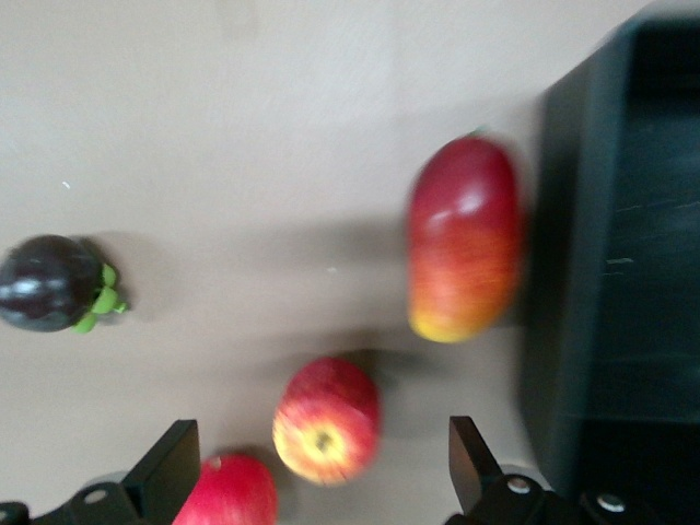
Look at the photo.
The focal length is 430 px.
The true width of the small red apple is 2.5 inches.
The distance from the camera to the small red apple is 9.8 inches.
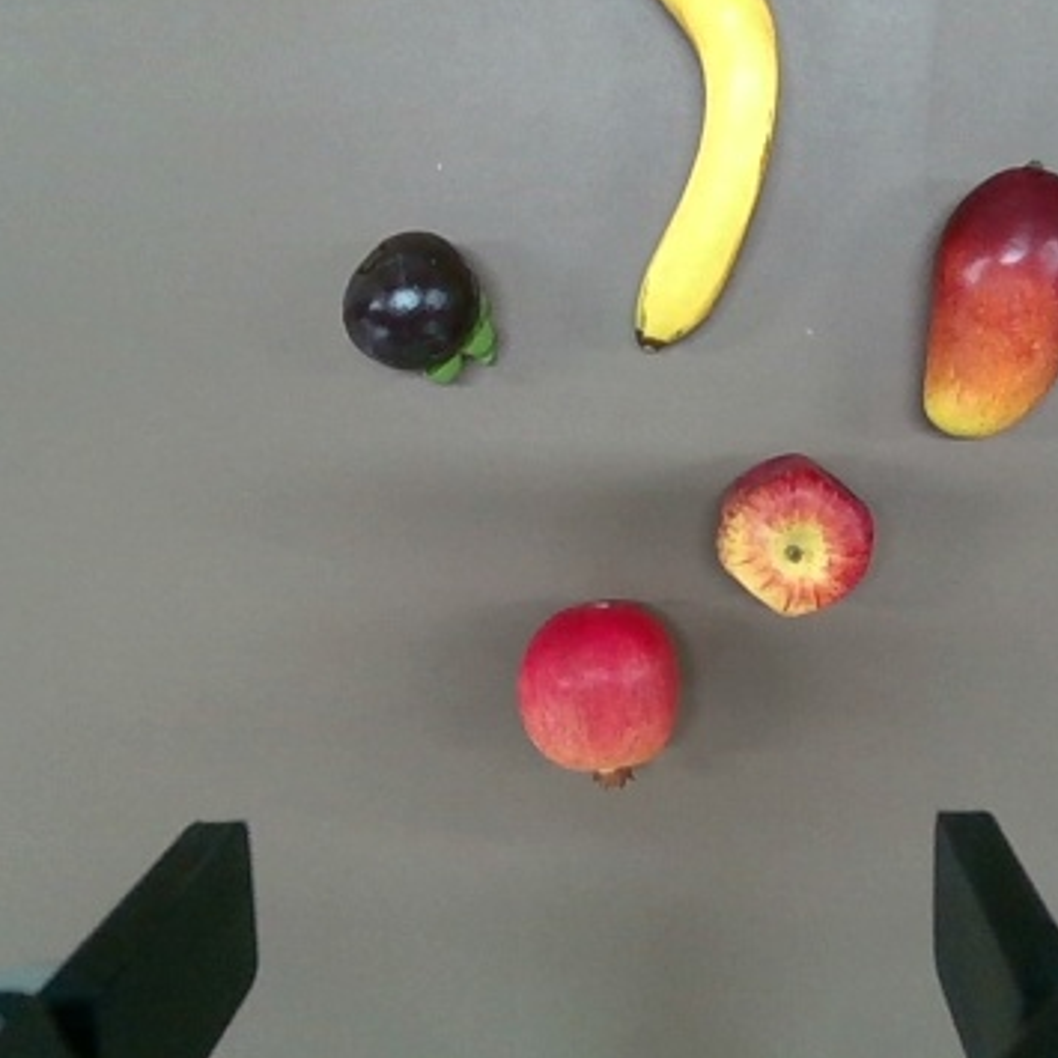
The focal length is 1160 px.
The true width of the round red fruit located at (600,689) is 2.9 inches.
The distance from the camera to the banana is 19.8 inches.
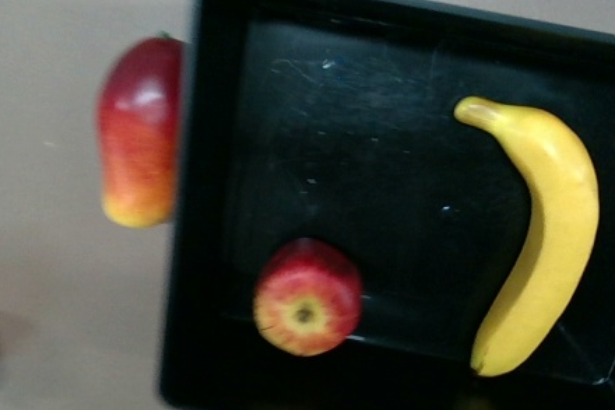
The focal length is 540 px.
The distance from the camera to the apple is 12.9 inches.
